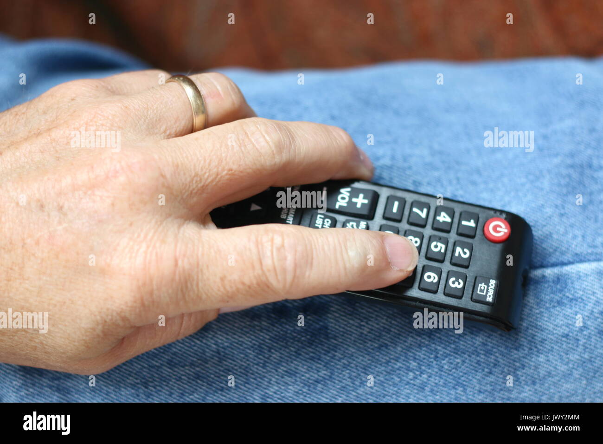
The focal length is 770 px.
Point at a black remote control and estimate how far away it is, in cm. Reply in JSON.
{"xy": [438, 231], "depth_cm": 28.7}
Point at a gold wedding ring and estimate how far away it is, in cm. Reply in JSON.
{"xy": [193, 100], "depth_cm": 28.1}
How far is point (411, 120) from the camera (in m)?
0.325
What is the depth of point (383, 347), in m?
0.291
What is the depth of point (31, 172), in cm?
26.9
